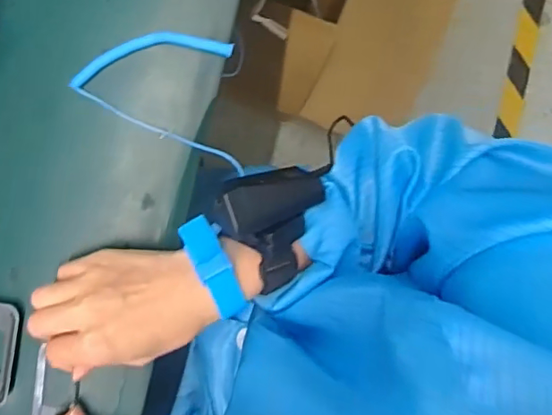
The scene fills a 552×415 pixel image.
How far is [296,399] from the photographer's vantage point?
30.5 cm

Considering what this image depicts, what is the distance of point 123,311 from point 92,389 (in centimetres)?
10.3

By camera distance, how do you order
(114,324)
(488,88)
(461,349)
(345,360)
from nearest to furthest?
(461,349) < (345,360) < (114,324) < (488,88)

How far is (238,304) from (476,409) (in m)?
0.175

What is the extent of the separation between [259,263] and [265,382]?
0.070 metres

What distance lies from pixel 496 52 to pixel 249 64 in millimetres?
525

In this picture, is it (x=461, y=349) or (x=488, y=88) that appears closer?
(x=461, y=349)

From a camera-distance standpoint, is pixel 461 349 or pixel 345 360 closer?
pixel 461 349

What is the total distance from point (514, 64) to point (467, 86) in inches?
3.76

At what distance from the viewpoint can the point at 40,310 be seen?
342 millimetres

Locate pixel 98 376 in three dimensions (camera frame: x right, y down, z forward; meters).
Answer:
(-0.139, 0.127, 0.400)

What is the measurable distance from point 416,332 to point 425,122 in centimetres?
18.3

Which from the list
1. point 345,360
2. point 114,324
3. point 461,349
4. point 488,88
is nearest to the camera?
point 461,349

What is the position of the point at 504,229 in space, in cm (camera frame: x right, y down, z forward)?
(10.6, 0.7, 27.9)

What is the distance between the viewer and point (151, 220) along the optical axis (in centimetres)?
38.4

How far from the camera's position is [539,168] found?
34.3cm

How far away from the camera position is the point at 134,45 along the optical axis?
359mm

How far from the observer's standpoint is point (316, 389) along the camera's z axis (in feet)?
0.979

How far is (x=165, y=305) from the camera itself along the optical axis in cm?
34.8

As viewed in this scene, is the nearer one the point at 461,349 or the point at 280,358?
the point at 461,349

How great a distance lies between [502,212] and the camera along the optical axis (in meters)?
0.283

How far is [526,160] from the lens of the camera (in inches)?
13.62

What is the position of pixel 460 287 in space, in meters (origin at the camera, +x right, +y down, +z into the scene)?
(0.090, 0.037, 0.297)
